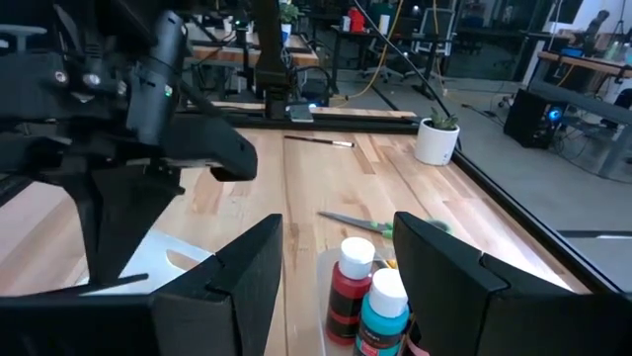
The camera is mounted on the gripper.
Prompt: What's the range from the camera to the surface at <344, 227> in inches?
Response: Estimated at 17.3 inches.

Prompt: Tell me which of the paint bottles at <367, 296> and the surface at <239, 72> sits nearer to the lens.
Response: I'd say the paint bottles at <367, 296>.

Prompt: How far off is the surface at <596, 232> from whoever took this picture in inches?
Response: It's about 78.8 inches away.

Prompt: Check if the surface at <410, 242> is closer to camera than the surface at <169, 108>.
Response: Yes

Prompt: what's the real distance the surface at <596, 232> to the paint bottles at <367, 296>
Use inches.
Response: About 97.9 inches, straight-line.

